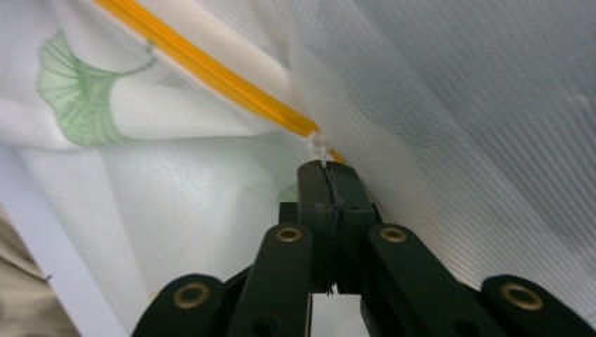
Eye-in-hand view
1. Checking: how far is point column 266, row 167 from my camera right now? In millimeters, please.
111 mm
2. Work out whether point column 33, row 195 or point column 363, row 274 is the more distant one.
point column 33, row 195
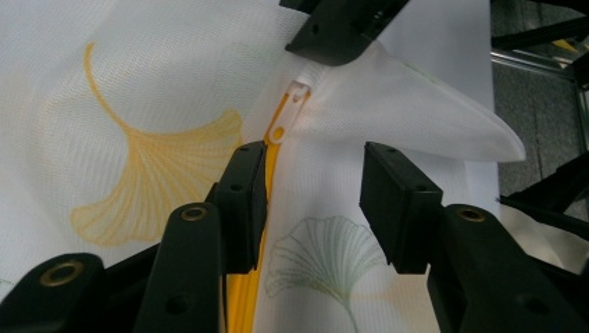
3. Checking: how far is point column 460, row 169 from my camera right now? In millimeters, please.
143 mm
